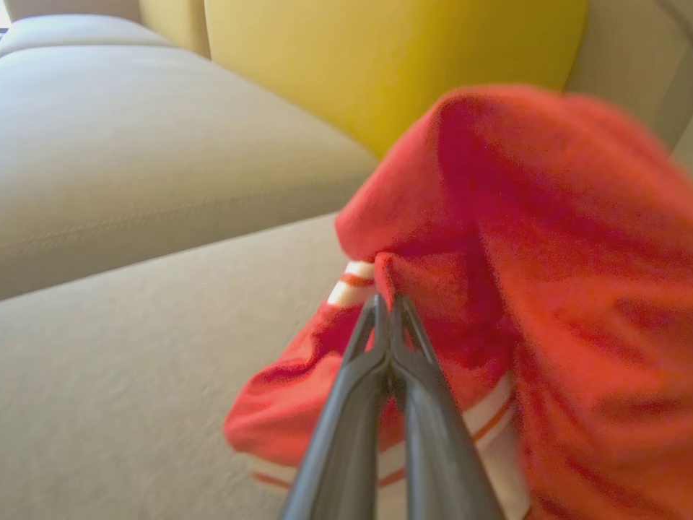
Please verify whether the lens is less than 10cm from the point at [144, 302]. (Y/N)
N
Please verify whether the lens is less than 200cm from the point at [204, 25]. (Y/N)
Y
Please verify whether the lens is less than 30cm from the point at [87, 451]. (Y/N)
Y
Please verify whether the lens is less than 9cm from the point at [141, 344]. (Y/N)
N
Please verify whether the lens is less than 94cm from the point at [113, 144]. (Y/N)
Y
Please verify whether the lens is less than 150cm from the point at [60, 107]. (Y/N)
Y
